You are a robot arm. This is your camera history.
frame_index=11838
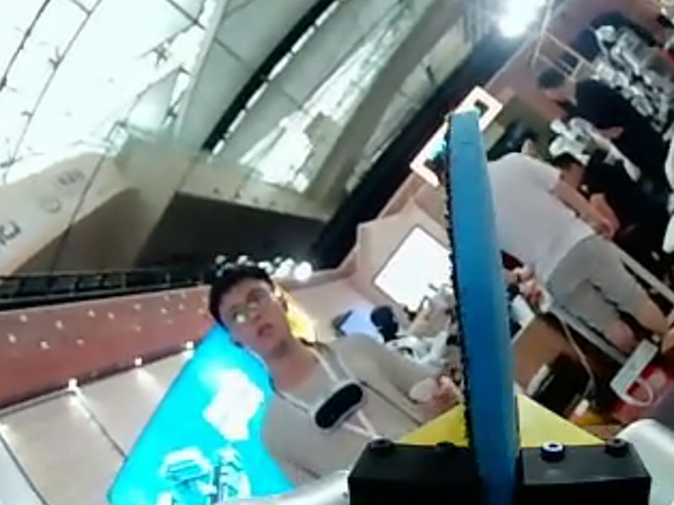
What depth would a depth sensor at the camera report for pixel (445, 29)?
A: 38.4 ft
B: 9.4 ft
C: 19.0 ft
C
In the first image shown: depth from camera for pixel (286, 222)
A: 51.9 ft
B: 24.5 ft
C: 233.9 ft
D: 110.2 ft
B
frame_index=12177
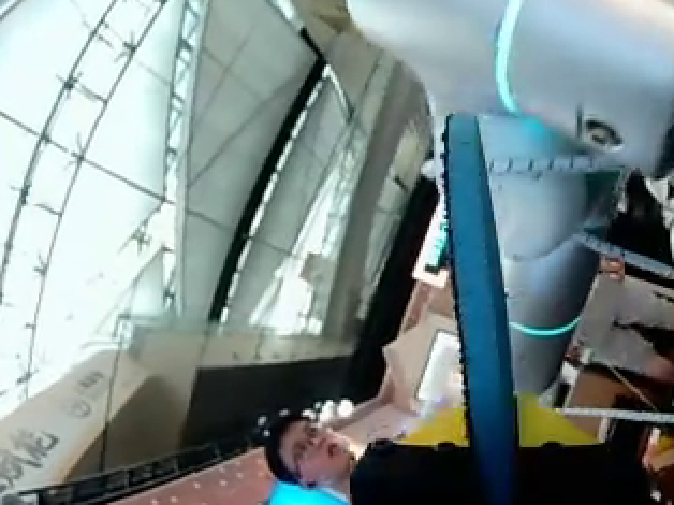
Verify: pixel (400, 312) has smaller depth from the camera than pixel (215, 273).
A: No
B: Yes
A
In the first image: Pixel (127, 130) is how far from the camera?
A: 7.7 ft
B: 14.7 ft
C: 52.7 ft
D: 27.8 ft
B
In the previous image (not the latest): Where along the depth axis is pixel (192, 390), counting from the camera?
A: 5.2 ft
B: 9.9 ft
A
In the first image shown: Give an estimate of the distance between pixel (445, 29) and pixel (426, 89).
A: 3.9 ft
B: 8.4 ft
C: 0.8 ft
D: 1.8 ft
A
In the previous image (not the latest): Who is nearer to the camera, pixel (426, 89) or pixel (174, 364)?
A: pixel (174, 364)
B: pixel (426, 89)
A
